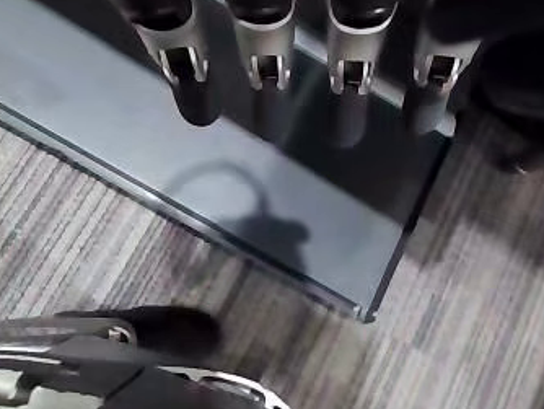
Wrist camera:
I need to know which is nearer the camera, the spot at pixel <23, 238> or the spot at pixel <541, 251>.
the spot at pixel <23, 238>
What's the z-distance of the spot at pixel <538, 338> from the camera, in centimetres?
66.9 centimetres
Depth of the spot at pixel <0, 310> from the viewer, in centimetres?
55.3 centimetres
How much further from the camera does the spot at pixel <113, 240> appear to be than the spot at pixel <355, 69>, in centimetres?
44.4 centimetres
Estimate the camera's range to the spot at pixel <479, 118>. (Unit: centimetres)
72.1 centimetres
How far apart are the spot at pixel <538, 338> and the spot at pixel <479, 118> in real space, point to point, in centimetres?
33.5 centimetres
